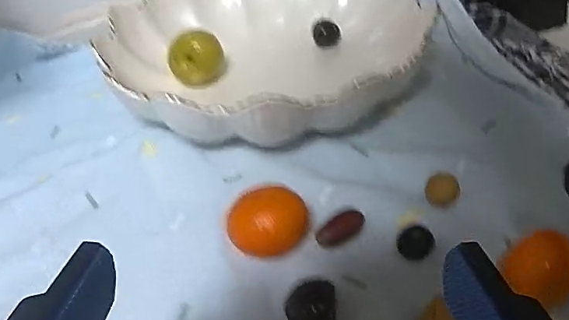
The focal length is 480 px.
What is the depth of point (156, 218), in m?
0.299
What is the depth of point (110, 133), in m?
0.376
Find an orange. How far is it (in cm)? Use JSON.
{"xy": [268, 219], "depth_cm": 25.4}
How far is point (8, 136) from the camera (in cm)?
39.3
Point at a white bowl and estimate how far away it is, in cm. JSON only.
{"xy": [286, 5], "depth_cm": 49.2}
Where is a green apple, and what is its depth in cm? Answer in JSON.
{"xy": [195, 54], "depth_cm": 39.1}
